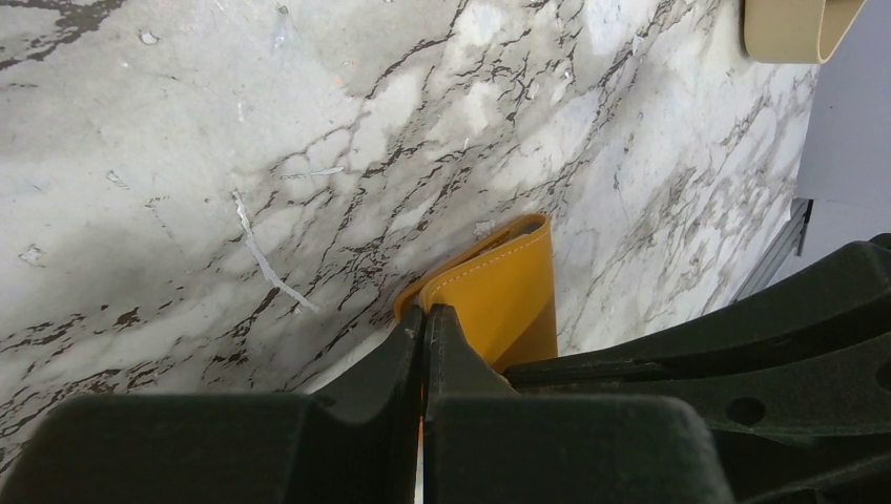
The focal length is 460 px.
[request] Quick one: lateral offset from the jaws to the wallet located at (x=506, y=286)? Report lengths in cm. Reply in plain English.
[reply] Roughly 2.9 centimetres to the right for the wallet located at (x=506, y=286).
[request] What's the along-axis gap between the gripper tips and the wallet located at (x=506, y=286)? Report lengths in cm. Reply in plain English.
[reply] 1.9 centimetres ahead.
